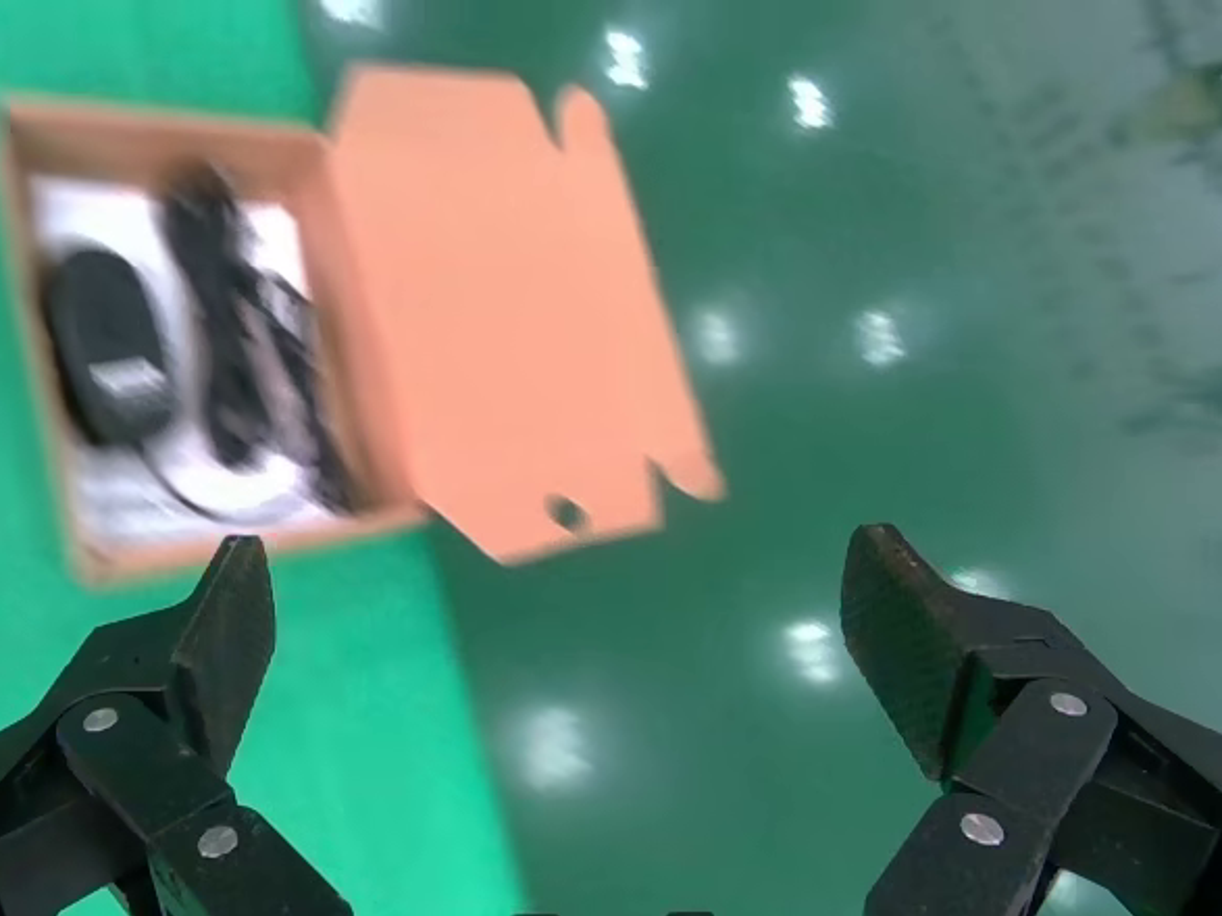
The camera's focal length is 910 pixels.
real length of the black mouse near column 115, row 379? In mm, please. 106 millimeters
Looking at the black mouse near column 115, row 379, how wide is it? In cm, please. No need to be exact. 5 centimeters
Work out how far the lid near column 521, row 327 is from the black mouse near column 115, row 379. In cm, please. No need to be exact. 24 centimeters
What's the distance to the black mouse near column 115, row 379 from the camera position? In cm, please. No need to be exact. 47 centimeters
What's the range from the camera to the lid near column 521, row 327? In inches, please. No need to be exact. 23 inches
